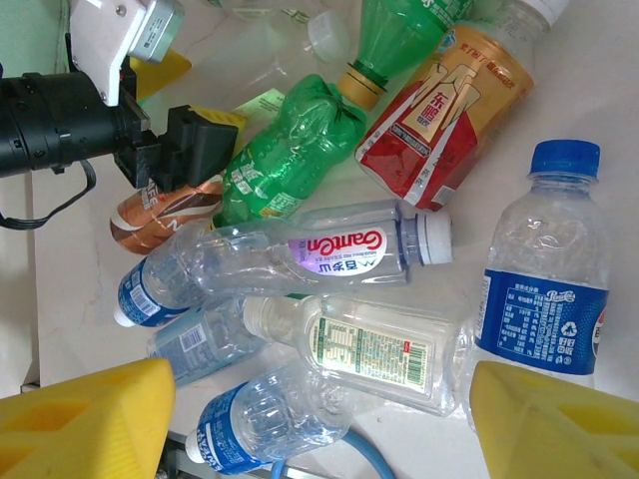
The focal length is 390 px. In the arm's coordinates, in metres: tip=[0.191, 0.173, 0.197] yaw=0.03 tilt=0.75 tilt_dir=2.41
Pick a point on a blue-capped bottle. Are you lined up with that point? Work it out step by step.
Blue-capped bottle: pixel (546, 274)
Going straight down, the gripper lands at: (485, 298)
Offset right in the picture: about 0.038 m
Offset up in the picture: about 0.020 m
Picture right, in the arm's axes = (cos(yaw), sin(yaw)) = (cos(0.03), sin(0.03)) = (1.000, 0.030)
Picture up, in the arm's axes = (-sin(yaw), cos(yaw)) = (-0.030, 1.000)
Move = offset right * picture right + offset up * picture up = 0.038 * (1.000, 0.030) + 0.020 * (-0.030, 1.000) = (0.037, 0.021) m
Goal = tip + move = (0.191, 0.173) + (0.037, 0.021) = (0.228, 0.194) m
Length of the move = sqrt(0.037^2 + 0.021^2) = 0.043 m
Lined up (within 0.02 m)? 0.043 >= 0.02, so no
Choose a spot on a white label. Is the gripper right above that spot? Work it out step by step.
White label: pixel (393, 359)
Going straight down, the gripper lands at: (485, 298)
Offset right in the picture: about -0.037 m
Offset up in the picture: about -0.031 m
Picture right, in the arm's axes = (cos(yaw), sin(yaw)) = (cos(0.03), sin(0.03)) = (1.000, 0.030)
Picture up, in the arm's axes = (-sin(yaw), cos(yaw)) = (-0.030, 1.000)
Move = offset right * picture right + offset up * picture up = -0.037 * (1.000, 0.030) + (-0.031) * (-0.030, 1.000) = (-0.036, -0.032) m
Goal = tip + move = (0.191, 0.173) + (-0.036, -0.032) = (0.155, 0.141) m
Length of the move = sqrt((-0.036)^2 + (-0.032)^2) = 0.048 m
Lined up (within 0.02 m)? 0.048 >= 0.02, so no
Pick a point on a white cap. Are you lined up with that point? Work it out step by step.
White cap: pixel (433, 225)
Going straight down, the gripper lands at: (485, 298)
Offset right in the picture: about -0.021 m
Offset up in the picture: about 0.046 m
Picture right, in the arm's axes = (cos(yaw), sin(yaw)) = (cos(0.03), sin(0.03)) = (1.000, 0.030)
Picture up, in the arm's axes = (-sin(yaw), cos(yaw)) = (-0.030, 1.000)
Move = offset right * picture right + offset up * picture up = -0.021 * (1.000, 0.030) + 0.046 * (-0.030, 1.000) = (-0.022, 0.045) m
Goal = tip + move = (0.191, 0.173) + (-0.022, 0.045) = (0.169, 0.218) m
Length of the move = sqrt((-0.022)^2 + 0.045^2) = 0.050 m
Lined up (within 0.02 m)? 0.050 >= 0.02, so no
